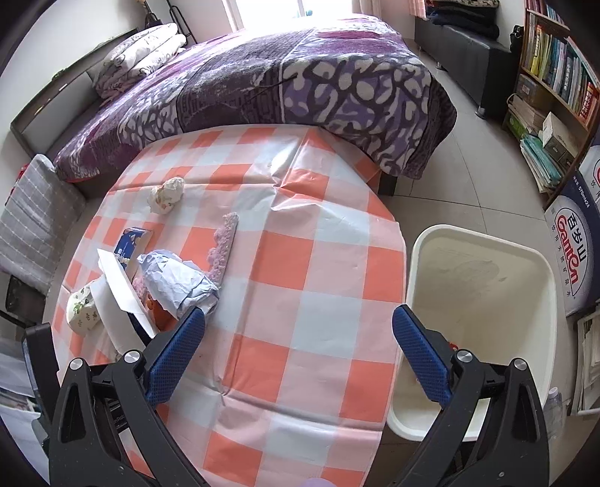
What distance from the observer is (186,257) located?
0.266 meters

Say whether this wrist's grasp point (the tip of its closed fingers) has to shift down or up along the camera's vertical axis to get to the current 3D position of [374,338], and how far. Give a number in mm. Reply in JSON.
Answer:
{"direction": "down", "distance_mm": 46}

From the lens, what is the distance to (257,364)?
0.193 meters

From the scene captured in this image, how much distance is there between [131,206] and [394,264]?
433 millimetres

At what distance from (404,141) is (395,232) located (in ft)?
0.650

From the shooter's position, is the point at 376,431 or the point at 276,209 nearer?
the point at 376,431

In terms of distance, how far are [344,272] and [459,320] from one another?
0.989 feet

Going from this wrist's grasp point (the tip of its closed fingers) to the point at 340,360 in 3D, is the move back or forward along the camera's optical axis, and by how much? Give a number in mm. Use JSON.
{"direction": "forward", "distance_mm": 53}

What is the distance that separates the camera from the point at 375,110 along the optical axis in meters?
0.330

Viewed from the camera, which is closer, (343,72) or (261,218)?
(261,218)

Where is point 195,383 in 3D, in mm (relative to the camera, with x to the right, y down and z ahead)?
(-108, 143, 189)

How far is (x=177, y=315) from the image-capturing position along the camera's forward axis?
7.07 inches

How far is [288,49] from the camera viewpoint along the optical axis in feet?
1.309

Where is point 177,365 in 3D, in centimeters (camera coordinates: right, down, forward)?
(-5.0, 5.0, 7.6)

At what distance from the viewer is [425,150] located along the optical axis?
380mm

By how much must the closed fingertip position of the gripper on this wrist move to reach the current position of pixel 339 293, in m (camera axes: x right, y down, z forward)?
(0.036, 0.010, 0.082)

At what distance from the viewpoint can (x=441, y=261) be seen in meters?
0.262

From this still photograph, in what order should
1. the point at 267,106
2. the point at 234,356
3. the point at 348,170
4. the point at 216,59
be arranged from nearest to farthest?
the point at 234,356, the point at 348,170, the point at 267,106, the point at 216,59

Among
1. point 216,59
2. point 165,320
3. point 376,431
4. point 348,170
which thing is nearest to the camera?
point 376,431

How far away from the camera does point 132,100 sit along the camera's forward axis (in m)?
0.546

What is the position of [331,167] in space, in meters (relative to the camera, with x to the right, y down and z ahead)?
(0.044, -0.108, 0.311)

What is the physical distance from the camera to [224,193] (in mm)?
294

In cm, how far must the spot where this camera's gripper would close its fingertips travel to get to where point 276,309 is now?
9.3

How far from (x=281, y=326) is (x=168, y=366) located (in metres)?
0.144

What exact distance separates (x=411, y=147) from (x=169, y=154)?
0.478 m

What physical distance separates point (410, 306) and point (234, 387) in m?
0.183

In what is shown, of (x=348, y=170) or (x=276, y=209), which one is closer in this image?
(x=276, y=209)
